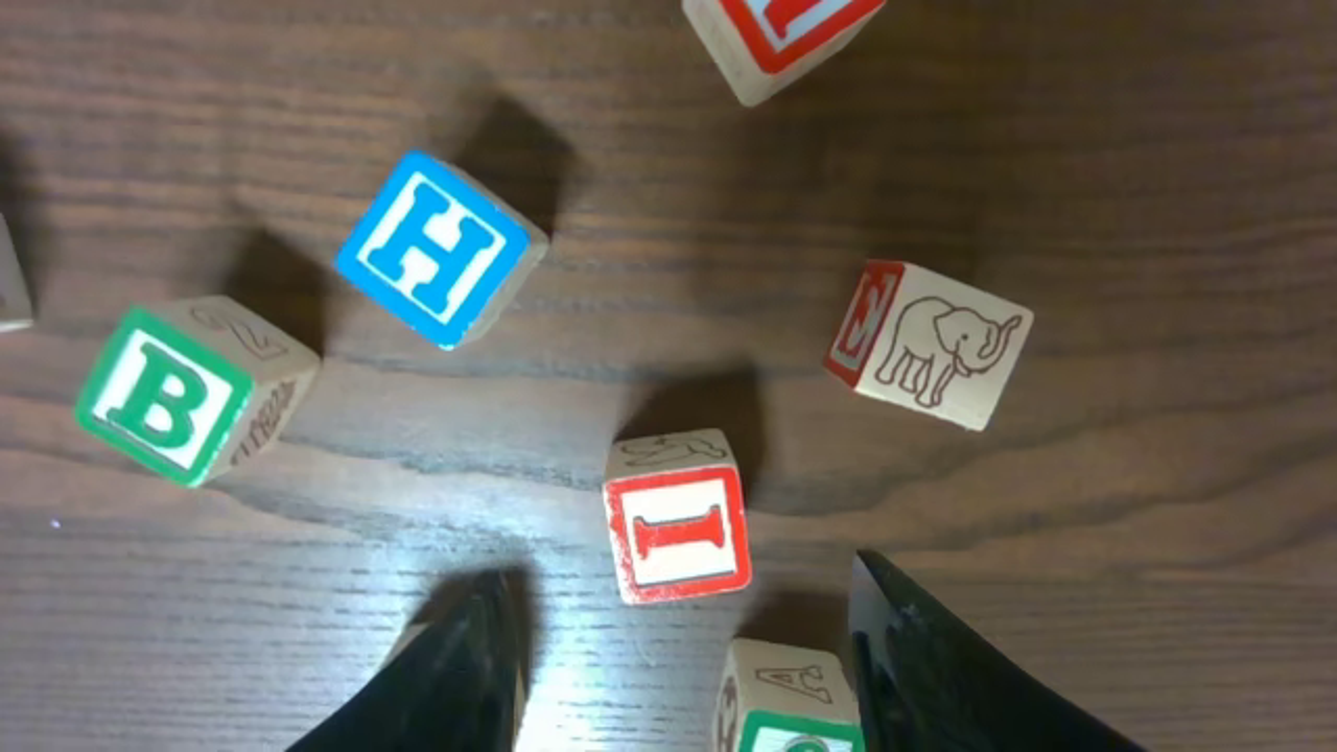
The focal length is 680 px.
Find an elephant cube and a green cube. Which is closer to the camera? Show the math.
Elephant cube: pixel (932, 343), depth ≈ 14.3 cm
Green cube: pixel (790, 700), depth ≈ 16.3 cm
Comparison: 14.3 < 16.3
Closer: elephant cube
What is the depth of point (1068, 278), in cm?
17.3
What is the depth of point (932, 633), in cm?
7.0
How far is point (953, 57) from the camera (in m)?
0.163
